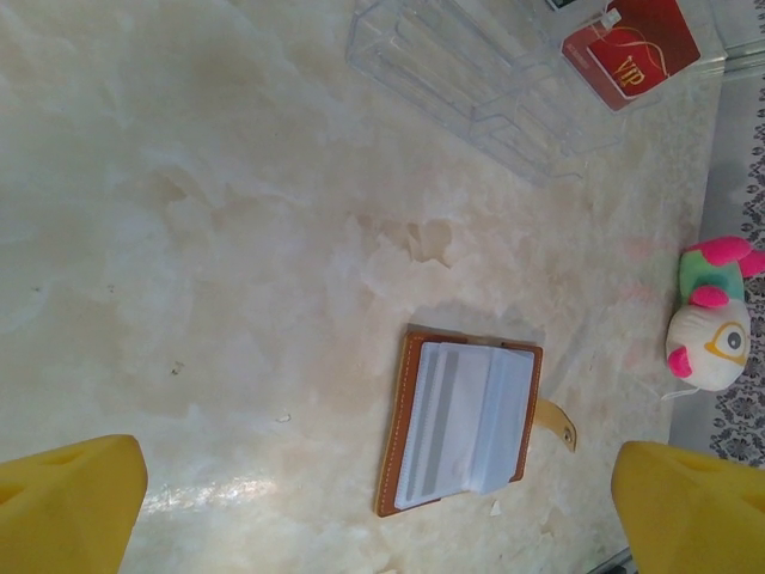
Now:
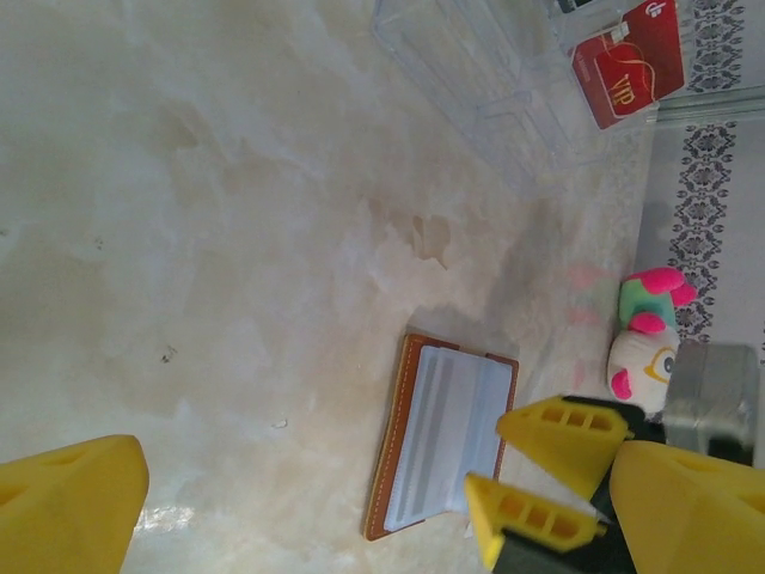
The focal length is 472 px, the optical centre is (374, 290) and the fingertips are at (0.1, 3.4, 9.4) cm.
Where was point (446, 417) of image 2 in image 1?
[454, 406]
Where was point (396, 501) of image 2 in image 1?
[404, 483]
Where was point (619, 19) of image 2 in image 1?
[604, 8]
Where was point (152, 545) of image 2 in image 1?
[176, 517]
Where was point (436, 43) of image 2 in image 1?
[420, 57]
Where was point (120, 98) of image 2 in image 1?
[117, 172]
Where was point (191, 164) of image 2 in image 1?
[182, 213]
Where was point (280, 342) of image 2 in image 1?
[277, 350]
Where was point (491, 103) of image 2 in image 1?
[488, 102]
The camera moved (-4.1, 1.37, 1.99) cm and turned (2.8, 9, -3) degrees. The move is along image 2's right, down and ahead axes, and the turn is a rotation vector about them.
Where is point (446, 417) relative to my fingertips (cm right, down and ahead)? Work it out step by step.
In image 1: (454, 406)
Lens distortion: small
With the camera's turn undone = (454, 406) rotated by (-2.8, -9, 3) degrees = (373, 431)
Disparity in x = 373 - 446 = -73 px
Pixels from centre = 373 - 374 = -1 px
Depth = (focal length * move right - pixels from centre * move ahead) / disparity = (472 * (-4.1) - (-1) * 1.99) / (-73) = (-1935.2 - (-1.99)) / (-73) = -1933.21 / (-73) = 26.5 cm
Right of the camera = (x - centre x) * depth / focal length = (446 - 374) * 26.5 / 472 = 4.0 cm
Down from the camera = (y - centre y) * depth / focal length = (417 - 290) * 26.5 / 472 = 7.1 cm
From the fingertips = (right, down, depth) - fingertips = (4.0, 7.1, 26.5) - (0.1, 3.4, 9.4) = (3.9, 3.7, 17.1) cm
Between the fingers? no
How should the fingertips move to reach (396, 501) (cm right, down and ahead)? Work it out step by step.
In image 1: (404, 483)
Lens distortion: small
With the camera's turn undone = (404, 483) rotated by (-2.8, -9, 3) degrees = (318, 511)
Disparity in x = 318 - 396 = -78 px
Pixels from centre = 318 - 374 = -56 px
Depth = (focal length * move right - pixels from centre * move ahead) / disparity = (472 * (-4.1) - (-56) * 1.99) / (-78) = (-1935.2 - (-111.44)) / (-78) = -1823.76 / (-78) = 23.4 cm
Right of the camera = (x - centre x) * depth / focal length = (396 - 374) * 23.4 / 472 = 1.1 cm
Down from the camera = (y - centre y) * depth / focal length = (501 - 290) * 23.4 / 472 = 10.5 cm
From the fingertips = (right, down, depth) - fingertips = (1.1, 10.5, 23.4) - (0.1, 3.4, 9.4) = (1.0, 7.1, 14.0) cm
Between the fingers? no
